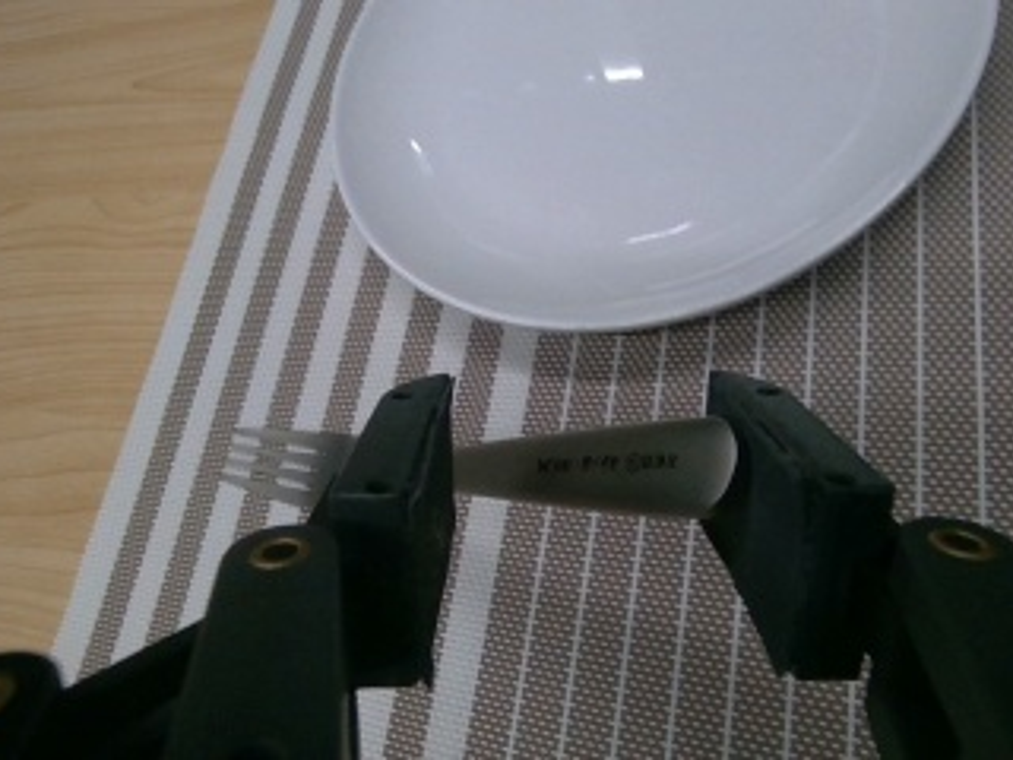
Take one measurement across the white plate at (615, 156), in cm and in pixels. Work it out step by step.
Actual size: about 17.3 cm
Edge pixels: (337, 164), (922, 164)
Apparent size = 922 - 337 = 585 px
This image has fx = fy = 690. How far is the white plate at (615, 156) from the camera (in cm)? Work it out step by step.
Distance from the camera = focal length * actual size / apparent size = 690 * 17.3 / 585 = 20.4 cm
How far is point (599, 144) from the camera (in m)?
0.219
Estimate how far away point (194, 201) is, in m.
0.277
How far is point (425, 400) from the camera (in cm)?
9.6
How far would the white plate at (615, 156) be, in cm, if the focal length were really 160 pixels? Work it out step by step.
Distance from the camera = focal length * actual size / apparent size = 160 * 17.3 / 585 = 4.7 cm
